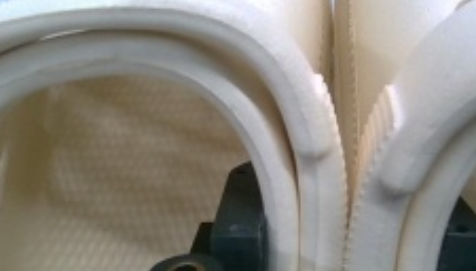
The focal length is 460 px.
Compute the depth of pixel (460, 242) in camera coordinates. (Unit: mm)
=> 69
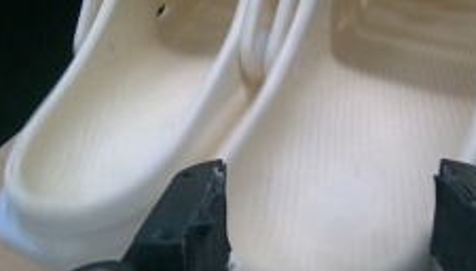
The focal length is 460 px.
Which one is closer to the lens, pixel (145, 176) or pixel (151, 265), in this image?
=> pixel (151, 265)
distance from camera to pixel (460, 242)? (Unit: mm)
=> 84
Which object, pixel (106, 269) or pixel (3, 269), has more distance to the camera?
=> pixel (3, 269)
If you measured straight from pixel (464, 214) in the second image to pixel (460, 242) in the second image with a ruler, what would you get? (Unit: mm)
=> 6
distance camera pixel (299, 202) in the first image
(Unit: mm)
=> 77
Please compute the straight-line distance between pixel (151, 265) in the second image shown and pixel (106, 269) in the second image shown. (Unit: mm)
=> 7
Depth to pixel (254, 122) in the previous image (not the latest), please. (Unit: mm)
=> 76
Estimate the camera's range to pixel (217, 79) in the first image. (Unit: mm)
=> 76
